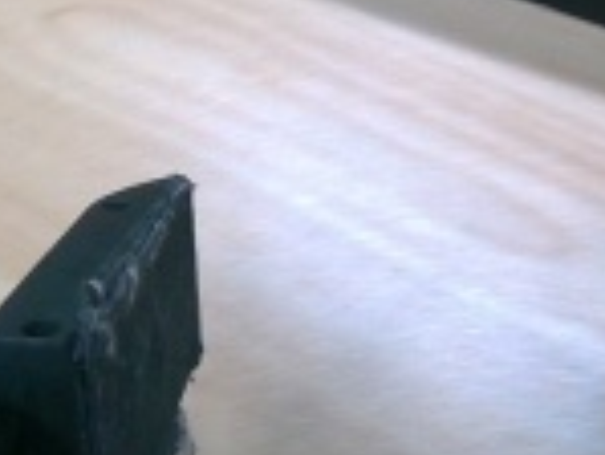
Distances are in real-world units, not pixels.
pixel (103,30) → pixel (91,160) length ... 3.0 centimetres
farther one between pixel (594,262) and pixel (209,50) ... pixel (209,50)
pixel (91,160) range from camera ... 14.6 centimetres
camera depth of pixel (424,400) ... 11.5 centimetres
pixel (103,30) or pixel (408,294) in front ... pixel (408,294)
pixel (424,400) to pixel (209,50) dist ... 7.5 centimetres
